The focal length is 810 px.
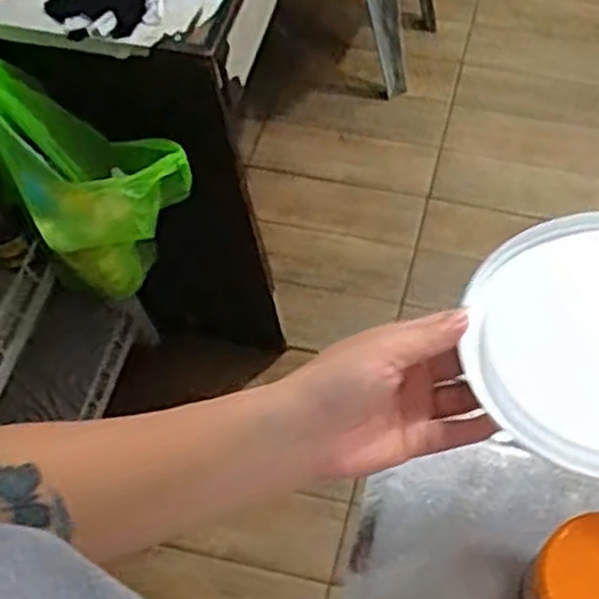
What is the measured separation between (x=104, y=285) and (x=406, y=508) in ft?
1.899

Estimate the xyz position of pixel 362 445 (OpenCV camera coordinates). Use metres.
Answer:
(0.034, 0.076, 0.421)

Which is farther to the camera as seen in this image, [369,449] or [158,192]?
[158,192]

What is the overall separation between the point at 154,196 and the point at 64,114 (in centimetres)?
16.4

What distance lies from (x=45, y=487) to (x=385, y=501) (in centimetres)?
25.9

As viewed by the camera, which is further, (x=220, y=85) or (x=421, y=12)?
(x=421, y=12)

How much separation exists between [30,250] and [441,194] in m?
0.973

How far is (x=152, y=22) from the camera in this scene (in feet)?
2.996

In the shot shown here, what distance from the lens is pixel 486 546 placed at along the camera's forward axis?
0.564 metres

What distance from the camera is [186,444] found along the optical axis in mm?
416

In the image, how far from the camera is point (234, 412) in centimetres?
41.9

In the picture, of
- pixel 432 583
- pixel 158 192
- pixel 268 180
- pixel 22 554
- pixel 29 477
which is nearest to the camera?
pixel 22 554

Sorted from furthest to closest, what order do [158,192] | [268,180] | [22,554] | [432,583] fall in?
1. [268,180]
2. [158,192]
3. [432,583]
4. [22,554]

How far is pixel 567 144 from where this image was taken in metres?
1.791

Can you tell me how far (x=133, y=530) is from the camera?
42.1cm

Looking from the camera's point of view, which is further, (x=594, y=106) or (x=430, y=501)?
(x=594, y=106)

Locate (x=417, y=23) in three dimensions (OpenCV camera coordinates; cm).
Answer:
(28.8, -66.5, 191.8)

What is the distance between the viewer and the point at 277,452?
1.353ft

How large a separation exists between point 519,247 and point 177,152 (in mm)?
552

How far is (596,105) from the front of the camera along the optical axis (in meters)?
1.836

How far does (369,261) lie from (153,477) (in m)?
1.341

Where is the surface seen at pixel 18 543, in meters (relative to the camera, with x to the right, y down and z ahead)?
(-0.095, 0.084, 0.290)

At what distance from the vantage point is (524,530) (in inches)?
22.10
